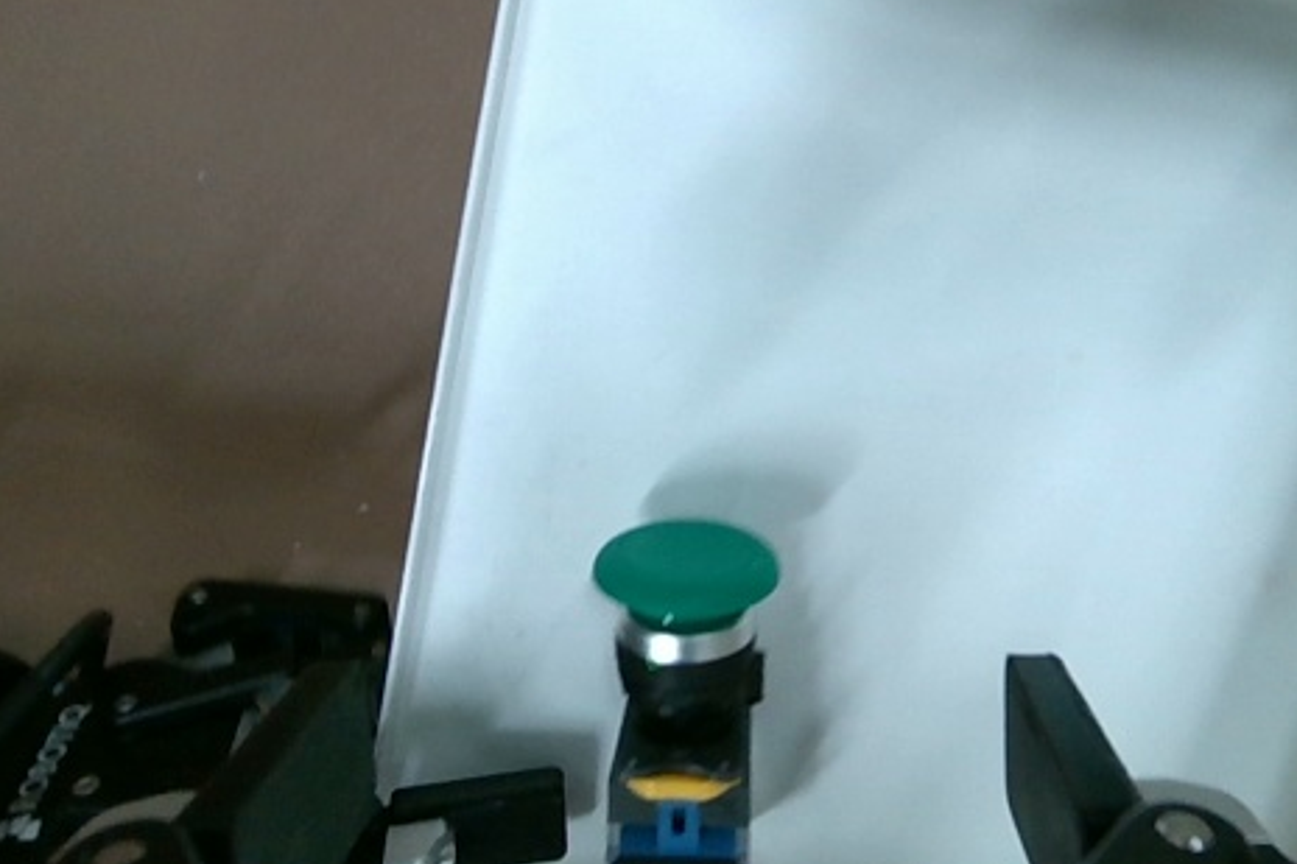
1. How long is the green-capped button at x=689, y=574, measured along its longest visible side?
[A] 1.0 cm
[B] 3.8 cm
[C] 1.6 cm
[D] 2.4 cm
B
